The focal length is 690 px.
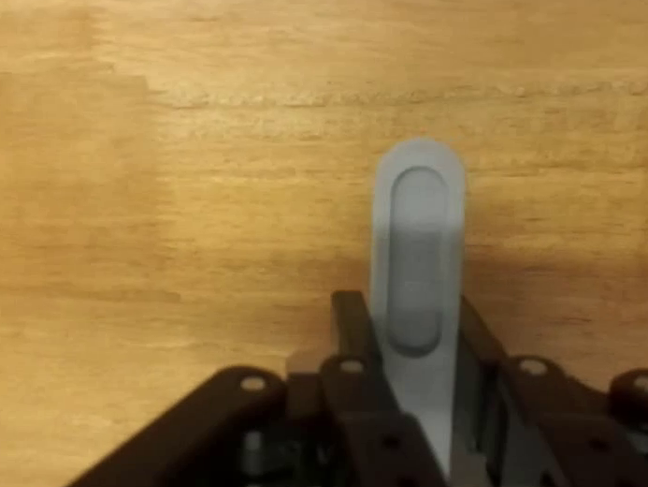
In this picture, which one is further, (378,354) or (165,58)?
(165,58)

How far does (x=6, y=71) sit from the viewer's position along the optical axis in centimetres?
21.9

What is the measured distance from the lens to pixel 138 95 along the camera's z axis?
216mm

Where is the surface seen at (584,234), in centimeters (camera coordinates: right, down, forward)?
(7.8, -0.3, 21.5)

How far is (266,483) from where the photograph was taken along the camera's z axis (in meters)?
0.120

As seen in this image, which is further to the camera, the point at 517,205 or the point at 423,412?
the point at 517,205

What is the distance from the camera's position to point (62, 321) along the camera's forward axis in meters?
0.242

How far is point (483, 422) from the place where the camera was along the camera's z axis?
13.7 centimetres

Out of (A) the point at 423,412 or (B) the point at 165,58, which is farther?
(B) the point at 165,58

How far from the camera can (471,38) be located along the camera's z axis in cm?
20.2

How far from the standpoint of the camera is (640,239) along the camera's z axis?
0.213 meters

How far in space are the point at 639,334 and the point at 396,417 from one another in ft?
0.478

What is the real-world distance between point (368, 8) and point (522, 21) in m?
0.043

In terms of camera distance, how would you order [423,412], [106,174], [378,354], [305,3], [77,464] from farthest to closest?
[77,464] → [106,174] → [305,3] → [423,412] → [378,354]

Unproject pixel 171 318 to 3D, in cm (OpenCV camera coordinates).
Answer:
(-5.4, 2.6, 23.7)

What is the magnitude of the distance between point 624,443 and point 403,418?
1.21 inches

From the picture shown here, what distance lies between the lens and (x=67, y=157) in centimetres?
22.5

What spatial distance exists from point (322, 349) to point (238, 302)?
0.107 feet

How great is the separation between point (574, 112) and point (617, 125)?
1.3 centimetres

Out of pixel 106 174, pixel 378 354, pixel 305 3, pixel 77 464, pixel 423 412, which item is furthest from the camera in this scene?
pixel 77 464

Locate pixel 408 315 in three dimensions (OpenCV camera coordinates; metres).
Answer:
(0.018, 0.016, 0.154)

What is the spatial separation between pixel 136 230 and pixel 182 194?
22mm

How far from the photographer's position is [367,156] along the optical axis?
215 mm
